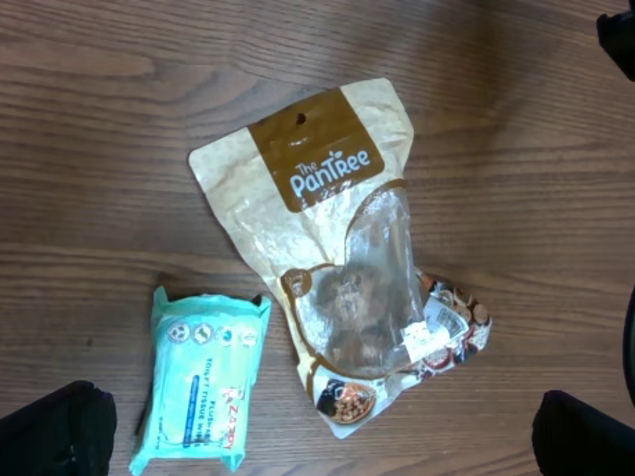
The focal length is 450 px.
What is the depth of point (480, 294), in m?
0.375
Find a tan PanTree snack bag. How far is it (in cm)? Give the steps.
Pixel: (300, 177)
Edge pixels: (283, 109), (418, 379)
Size in the image = sqrt((418 - 283)**2 + (379 - 109)**2) = 302 px
Actual size ~ 21.0 cm
Distance = focal length * actual size / size in the image = 450 * 21.0 / 302 = 31.3 cm
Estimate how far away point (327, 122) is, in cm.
29.1
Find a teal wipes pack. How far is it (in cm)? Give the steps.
Pixel: (209, 327)
Edge pixels: (190, 457), (213, 297)
Size in the image = sqrt((213 - 190)**2 + (457 - 297)**2) = 162 px
Actual size ~ 10.7 cm
Distance = focal length * actual size / size in the image = 450 * 10.7 / 162 = 29.7 cm
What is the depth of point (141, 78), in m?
0.280
